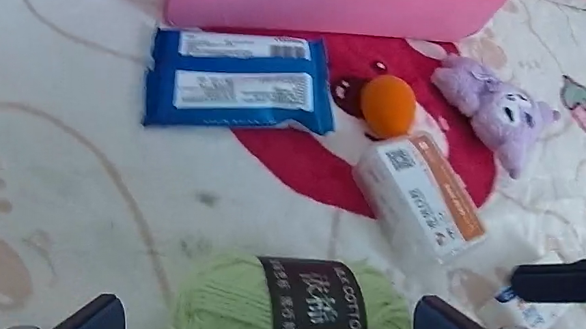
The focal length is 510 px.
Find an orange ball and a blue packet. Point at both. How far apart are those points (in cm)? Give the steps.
Orange ball: at (388, 104), depth ≈ 34.5 cm
Blue packet: at (235, 82), depth ≈ 32.6 cm
Difference in the image plane ≈ 10.6 cm
Depth difference = 34.5 - 32.6 = 1.9 cm
Distance = √(difference in the image plane² + depth difference²) = √(10.6² + 1.9²) = 10.8 cm
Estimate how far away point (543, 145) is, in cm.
40.9
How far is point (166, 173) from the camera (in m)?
0.303
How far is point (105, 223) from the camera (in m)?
0.276
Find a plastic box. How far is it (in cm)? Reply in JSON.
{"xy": [423, 198], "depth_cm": 30.6}
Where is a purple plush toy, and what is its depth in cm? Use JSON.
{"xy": [498, 102], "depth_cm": 37.1}
